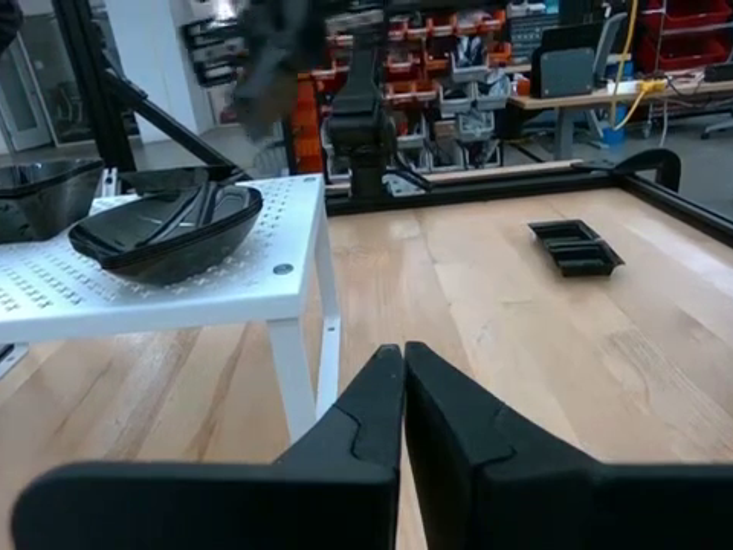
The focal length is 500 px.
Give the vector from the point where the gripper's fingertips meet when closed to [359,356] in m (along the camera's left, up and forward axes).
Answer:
(0.013, -0.047, 0.293)

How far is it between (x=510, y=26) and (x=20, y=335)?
2542 millimetres

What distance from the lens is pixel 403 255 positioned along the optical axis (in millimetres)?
581

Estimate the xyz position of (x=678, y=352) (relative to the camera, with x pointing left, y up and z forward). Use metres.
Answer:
(-0.230, -0.057, 0.369)

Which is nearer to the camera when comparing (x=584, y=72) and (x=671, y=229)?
(x=671, y=229)

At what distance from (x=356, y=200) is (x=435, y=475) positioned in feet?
2.22

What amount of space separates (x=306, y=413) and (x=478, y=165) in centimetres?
236.3

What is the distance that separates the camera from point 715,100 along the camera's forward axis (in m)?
2.27

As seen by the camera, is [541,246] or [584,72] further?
[584,72]

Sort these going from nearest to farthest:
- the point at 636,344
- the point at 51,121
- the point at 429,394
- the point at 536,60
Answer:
the point at 429,394
the point at 636,344
the point at 536,60
the point at 51,121

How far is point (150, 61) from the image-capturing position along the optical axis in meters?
4.06

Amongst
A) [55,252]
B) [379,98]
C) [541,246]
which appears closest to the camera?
[55,252]

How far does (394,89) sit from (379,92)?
5.564 feet

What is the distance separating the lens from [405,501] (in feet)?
0.89

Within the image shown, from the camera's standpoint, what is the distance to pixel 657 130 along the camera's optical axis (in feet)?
12.48

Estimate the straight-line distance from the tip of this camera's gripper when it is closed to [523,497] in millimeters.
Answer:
63

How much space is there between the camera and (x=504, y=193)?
73.9 centimetres

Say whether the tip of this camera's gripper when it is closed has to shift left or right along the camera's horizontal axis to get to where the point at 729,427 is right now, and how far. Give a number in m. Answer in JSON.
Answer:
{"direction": "right", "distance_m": 0.210}

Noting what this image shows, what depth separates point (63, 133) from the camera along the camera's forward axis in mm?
4142

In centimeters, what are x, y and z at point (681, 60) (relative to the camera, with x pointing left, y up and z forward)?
(-229.3, 156.3, 365.2)

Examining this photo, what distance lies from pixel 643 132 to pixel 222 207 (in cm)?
417.2

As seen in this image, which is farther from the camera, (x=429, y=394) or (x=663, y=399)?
(x=663, y=399)

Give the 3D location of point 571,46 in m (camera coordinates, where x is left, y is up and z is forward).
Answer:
(-0.901, 1.004, 2.194)

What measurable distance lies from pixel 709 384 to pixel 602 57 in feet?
7.71

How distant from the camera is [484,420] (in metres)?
0.07

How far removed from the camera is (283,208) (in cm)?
32.6

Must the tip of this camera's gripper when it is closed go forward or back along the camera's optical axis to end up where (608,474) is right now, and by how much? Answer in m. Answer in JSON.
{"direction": "back", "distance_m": 0.074}
